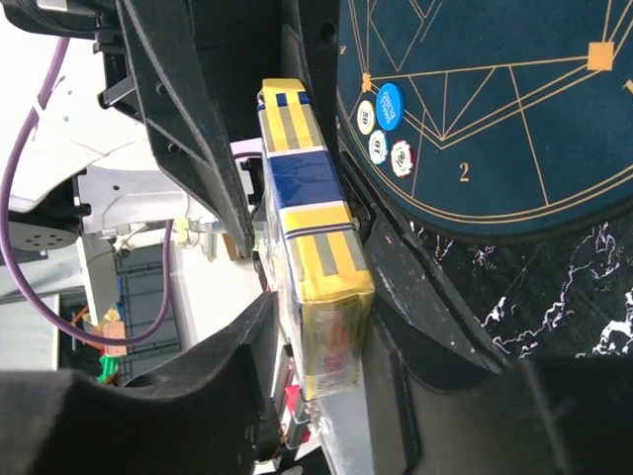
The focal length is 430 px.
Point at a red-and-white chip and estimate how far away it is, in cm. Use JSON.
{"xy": [403, 150], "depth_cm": 45.9}
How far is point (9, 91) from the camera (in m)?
0.650
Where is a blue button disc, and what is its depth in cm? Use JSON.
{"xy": [389, 99], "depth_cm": 46.8}
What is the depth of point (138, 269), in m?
2.797
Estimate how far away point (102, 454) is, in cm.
4.6
